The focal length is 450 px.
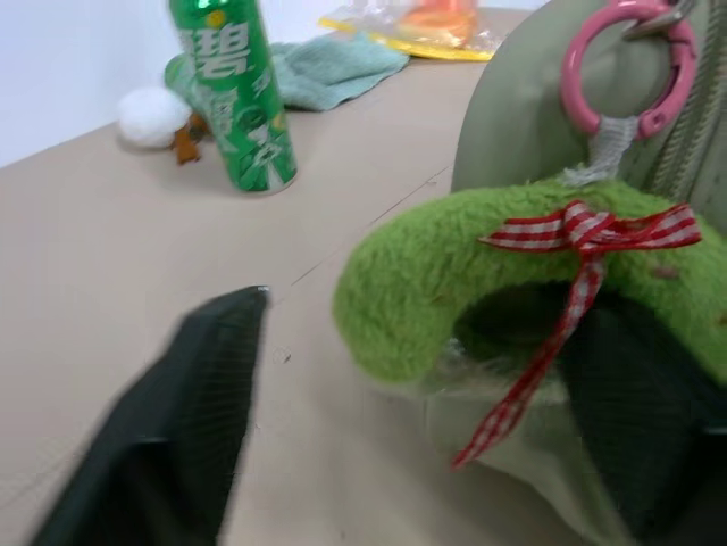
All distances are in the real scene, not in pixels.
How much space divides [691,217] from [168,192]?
0.37 meters

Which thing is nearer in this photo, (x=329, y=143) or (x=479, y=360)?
(x=479, y=360)

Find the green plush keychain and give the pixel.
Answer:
[454, 266]

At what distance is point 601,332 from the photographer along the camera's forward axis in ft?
0.26

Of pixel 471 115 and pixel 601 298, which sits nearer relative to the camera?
pixel 601 298

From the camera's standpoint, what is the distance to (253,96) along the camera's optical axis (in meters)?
0.29

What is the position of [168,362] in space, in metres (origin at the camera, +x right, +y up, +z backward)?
(-0.030, -0.014, -0.068)

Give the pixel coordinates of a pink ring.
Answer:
(625, 63)

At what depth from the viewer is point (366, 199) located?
329 mm

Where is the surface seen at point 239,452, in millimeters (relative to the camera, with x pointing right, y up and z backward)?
(-22, -31, -78)

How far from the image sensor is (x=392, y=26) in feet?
1.73

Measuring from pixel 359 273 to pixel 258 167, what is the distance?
0.859 feet

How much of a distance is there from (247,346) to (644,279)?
72mm

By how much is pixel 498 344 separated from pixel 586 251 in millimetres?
31

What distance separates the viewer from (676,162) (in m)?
0.09

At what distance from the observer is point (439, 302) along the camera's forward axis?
0.09 metres

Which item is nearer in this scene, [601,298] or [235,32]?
[601,298]

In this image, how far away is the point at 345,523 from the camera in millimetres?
163

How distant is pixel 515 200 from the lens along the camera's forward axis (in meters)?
0.08
